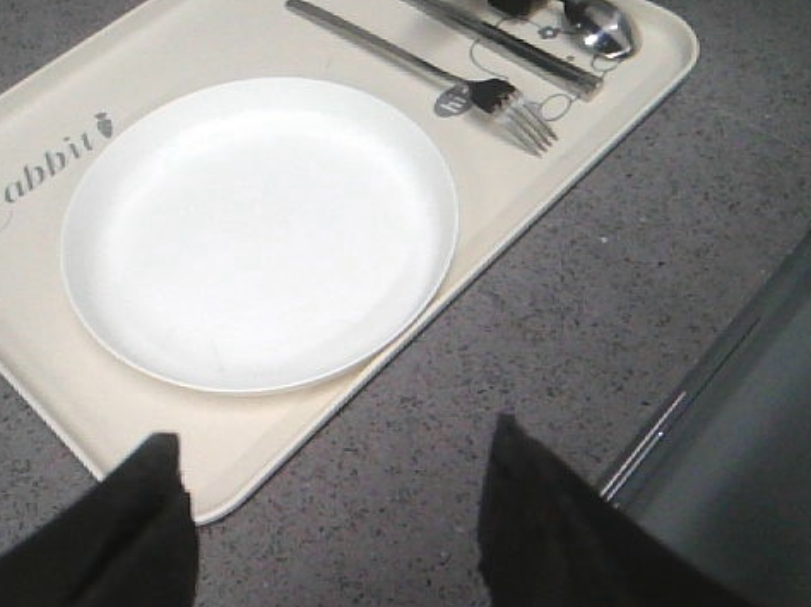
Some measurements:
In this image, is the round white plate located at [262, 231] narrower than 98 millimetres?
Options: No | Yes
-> No
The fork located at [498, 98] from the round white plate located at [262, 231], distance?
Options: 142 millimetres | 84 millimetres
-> 142 millimetres
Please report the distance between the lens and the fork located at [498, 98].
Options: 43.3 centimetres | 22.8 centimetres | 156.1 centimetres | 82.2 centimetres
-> 43.3 centimetres
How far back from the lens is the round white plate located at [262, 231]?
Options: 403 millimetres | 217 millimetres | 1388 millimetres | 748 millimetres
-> 403 millimetres
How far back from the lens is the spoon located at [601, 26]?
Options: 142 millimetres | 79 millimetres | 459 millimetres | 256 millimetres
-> 459 millimetres
